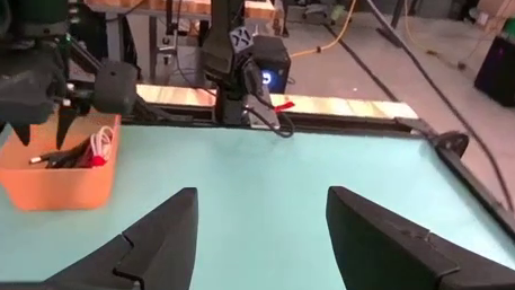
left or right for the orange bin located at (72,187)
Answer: Confirmed: left.
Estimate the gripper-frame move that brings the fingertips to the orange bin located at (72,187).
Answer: Go 7.9 in to the left, 5.6 in down and 11.1 in forward.
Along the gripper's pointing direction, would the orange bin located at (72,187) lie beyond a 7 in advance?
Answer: Yes.
